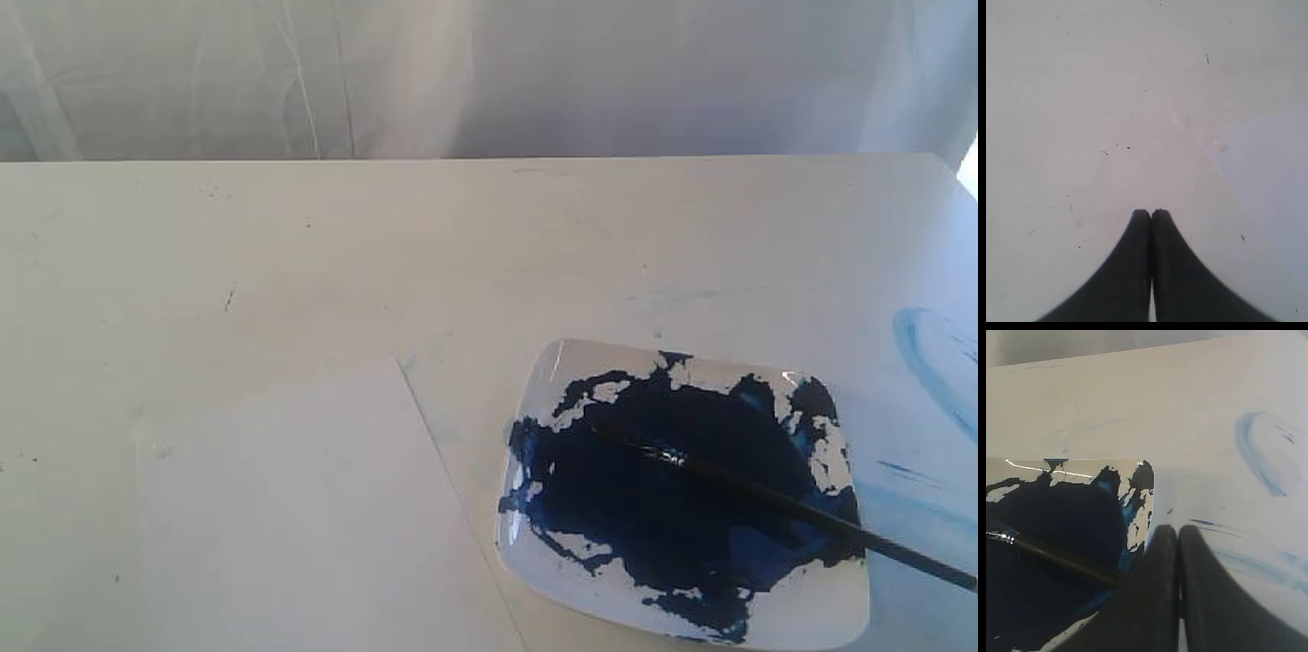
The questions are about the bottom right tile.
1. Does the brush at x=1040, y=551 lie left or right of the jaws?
left
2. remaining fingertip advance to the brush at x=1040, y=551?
about 0.165 m
